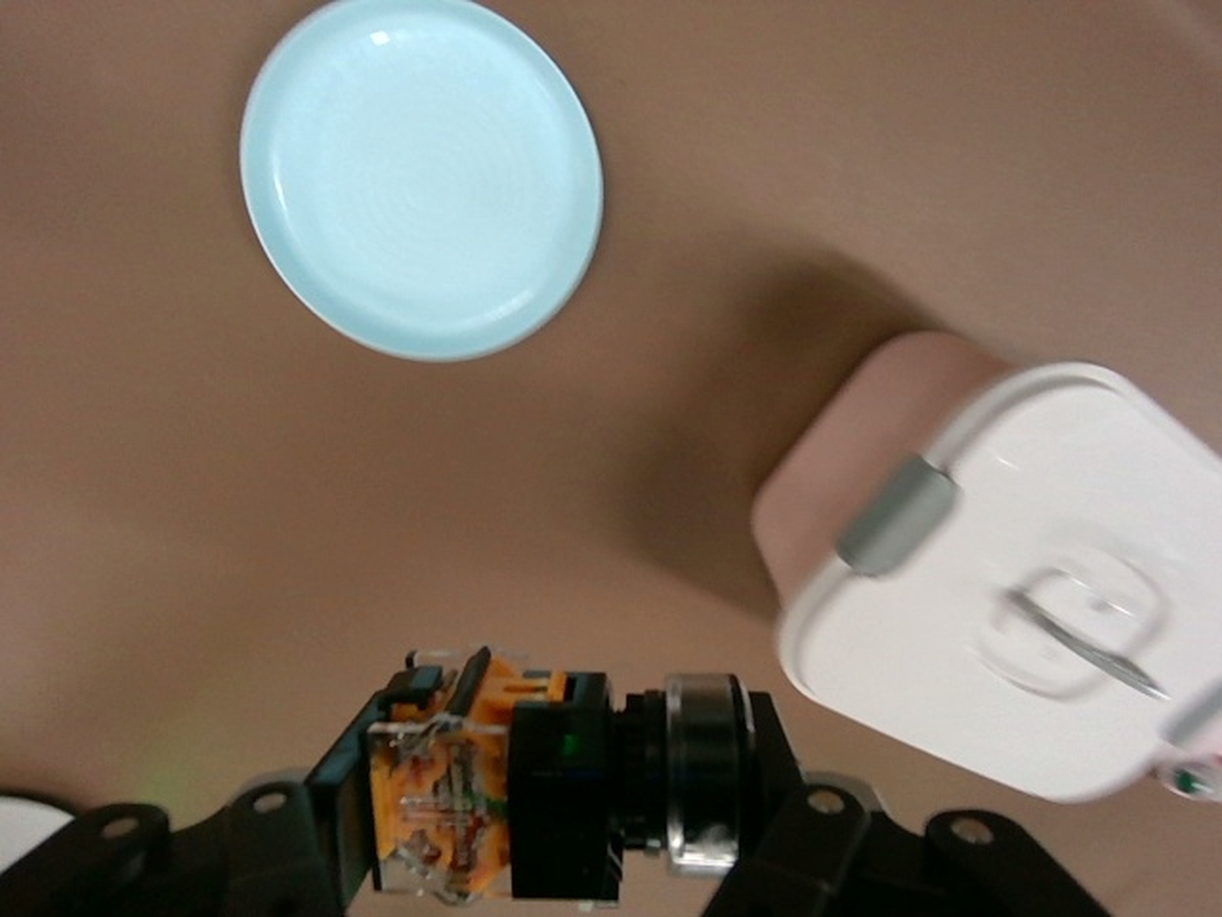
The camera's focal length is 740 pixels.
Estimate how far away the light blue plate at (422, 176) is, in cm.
38.6
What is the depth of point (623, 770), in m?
0.125
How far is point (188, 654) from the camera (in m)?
0.528
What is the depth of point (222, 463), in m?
0.465
